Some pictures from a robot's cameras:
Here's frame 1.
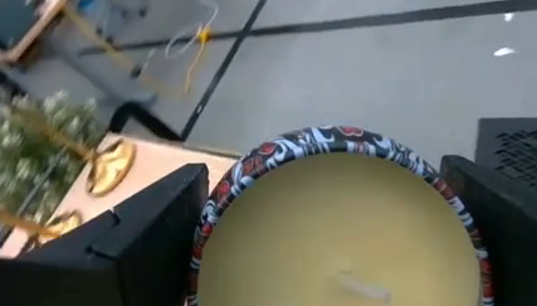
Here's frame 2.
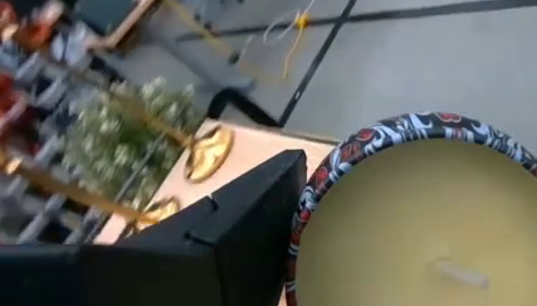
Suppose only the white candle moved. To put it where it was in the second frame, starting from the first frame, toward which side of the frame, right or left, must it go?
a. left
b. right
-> b
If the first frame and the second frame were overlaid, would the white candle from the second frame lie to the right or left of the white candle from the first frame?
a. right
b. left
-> a
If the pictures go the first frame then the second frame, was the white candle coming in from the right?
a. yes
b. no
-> b
